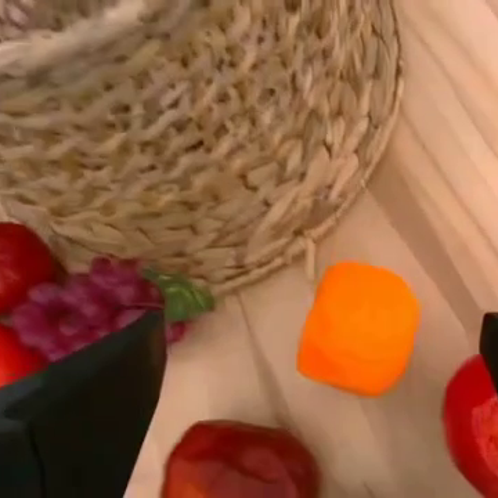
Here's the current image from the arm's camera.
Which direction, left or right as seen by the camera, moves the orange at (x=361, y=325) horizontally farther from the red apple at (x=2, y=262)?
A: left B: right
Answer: B
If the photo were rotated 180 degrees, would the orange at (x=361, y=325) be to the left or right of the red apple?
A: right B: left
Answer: B
